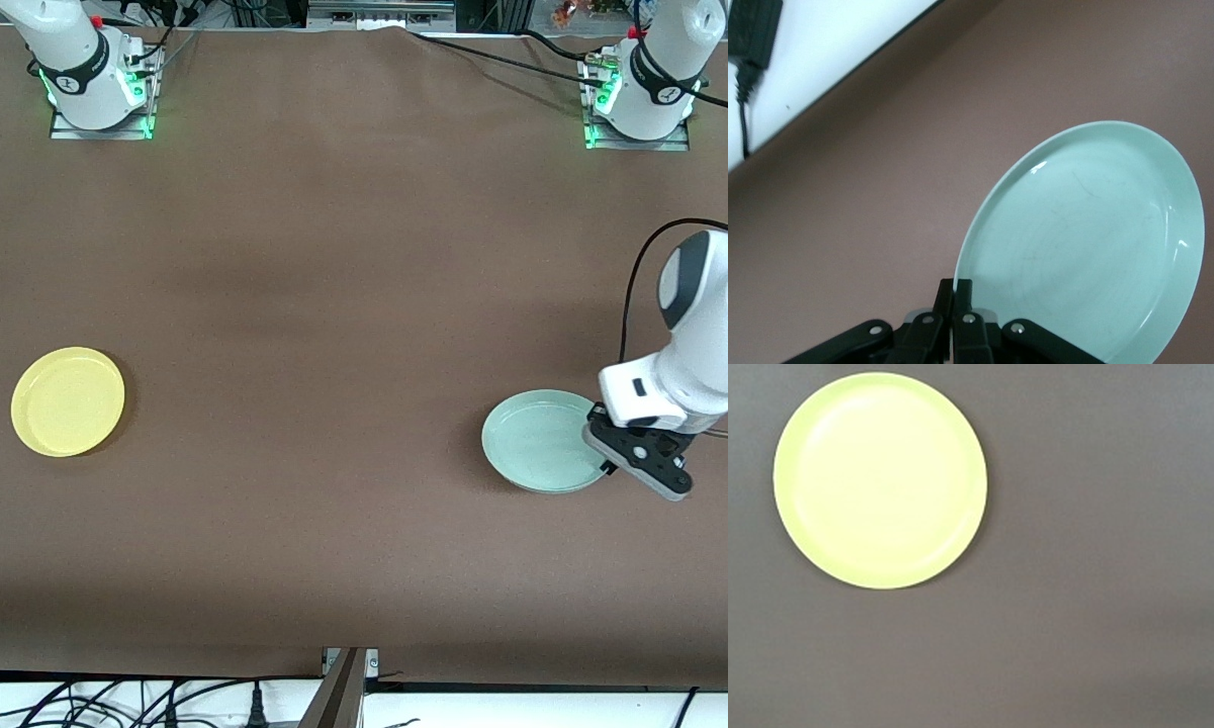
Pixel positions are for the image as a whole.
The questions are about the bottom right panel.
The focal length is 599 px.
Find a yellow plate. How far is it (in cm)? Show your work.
Pixel: (881, 478)
Endpoints: (802, 403), (957, 558)
Size in pixels = sqrt((957 - 802)^2 + (558 - 403)^2) = 219 px
Actual size: about 18.8 cm
Distance from the camera = focal length * actual size / size in pixels = 599 * 18.8 / 219 = 51.4 cm
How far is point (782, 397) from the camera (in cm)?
52.0
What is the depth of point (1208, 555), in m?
0.557
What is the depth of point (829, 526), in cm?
54.0
